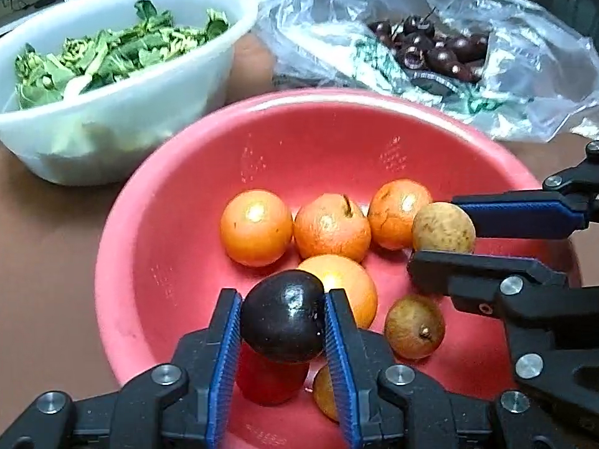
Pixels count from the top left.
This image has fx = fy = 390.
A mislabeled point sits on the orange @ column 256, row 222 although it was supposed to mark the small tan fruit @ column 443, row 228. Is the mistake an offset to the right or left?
Left

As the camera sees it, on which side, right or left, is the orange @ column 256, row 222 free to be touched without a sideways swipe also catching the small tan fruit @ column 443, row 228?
Left

